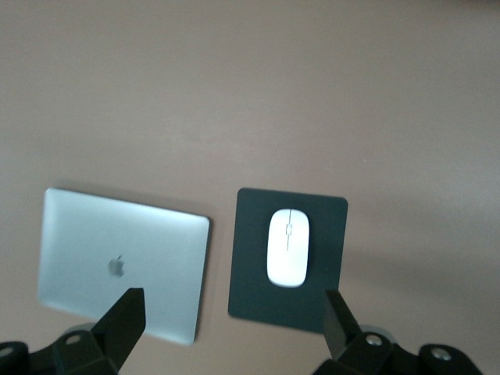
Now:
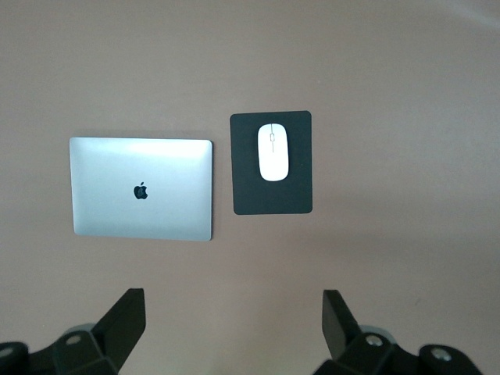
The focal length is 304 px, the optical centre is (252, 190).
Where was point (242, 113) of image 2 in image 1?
[254, 188]
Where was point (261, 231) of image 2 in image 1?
[259, 346]
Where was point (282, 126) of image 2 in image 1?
[305, 216]
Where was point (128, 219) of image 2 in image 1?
[98, 296]
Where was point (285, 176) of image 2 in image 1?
[300, 282]
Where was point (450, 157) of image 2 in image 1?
out of view
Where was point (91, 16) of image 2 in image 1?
[90, 49]
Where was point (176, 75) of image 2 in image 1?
[177, 129]
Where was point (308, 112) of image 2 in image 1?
[345, 200]
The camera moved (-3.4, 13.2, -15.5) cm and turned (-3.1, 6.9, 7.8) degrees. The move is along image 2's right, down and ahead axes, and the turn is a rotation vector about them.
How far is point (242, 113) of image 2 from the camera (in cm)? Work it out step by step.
Same point in image 1: (254, 188)
Lens distortion: small
Corrected for the turn = (254, 188) rotated by (3.1, -6.9, -7.8) degrees = (216, 174)
Parallax in y = 174 - 113 = 61 px
Pixels from centre = 174 - 190 = -16 px
Depth = (focal length * move down - pixels from centre * move ahead) / parallax = (304 * 13.2 - (-16) * (-15.5)) / 61 = (4012.8 - 248) / 61 = 3764.8 / 61 = 61.7 cm
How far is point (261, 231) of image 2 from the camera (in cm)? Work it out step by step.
Same point in image 1: (259, 346)
Lens distortion: small
Corrected for the turn = (259, 346) rotated by (3.1, -6.9, -7.8) degrees = (242, 326)
Parallax in y = 326 - 231 = 95 px
Pixels from centre = 326 - 190 = 136 px
Depth = (focal length * move down - pixels from centre * move ahead) / parallax = (304 * 13.2 - 136 * (-15.5)) / 95 = (4012.8 - (-2108)) / 95 = 6120.8 / 95 = 64.4 cm
